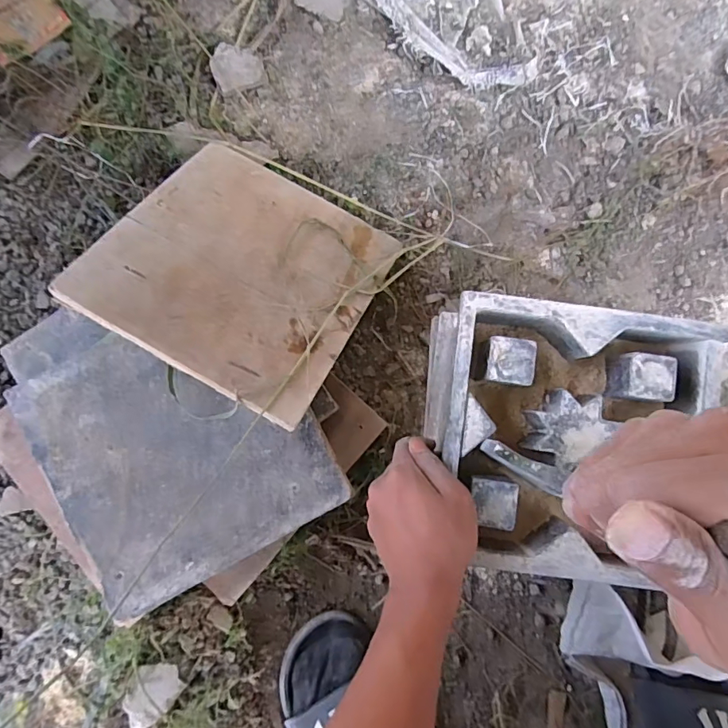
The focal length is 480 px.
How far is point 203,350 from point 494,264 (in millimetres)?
334

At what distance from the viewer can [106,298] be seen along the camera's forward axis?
1.334 feet

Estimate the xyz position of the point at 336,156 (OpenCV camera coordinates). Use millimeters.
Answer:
(-32, -243, 561)

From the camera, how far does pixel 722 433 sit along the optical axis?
169mm

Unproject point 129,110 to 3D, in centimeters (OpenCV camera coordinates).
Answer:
(-25.7, -27.8, 52.7)

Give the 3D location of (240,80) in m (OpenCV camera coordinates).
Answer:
(-0.140, -0.321, 0.543)

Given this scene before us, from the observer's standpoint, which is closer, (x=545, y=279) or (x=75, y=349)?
(x=75, y=349)

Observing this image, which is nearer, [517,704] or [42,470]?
[42,470]

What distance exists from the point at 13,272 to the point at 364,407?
42.1 cm

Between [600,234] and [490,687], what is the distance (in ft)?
1.688

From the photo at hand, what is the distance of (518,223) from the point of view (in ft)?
1.810

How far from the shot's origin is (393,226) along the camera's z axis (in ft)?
1.790

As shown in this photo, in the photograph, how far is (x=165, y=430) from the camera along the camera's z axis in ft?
1.494

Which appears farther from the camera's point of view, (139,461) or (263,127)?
(263,127)

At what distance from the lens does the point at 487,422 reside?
0.403m

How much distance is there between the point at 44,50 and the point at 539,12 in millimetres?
556

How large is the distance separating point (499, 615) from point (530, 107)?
57.7 cm

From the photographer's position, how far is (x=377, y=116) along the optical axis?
22.09 inches

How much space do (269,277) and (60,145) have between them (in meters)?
0.291

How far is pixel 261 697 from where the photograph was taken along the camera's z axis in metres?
0.513

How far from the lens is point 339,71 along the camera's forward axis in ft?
1.845
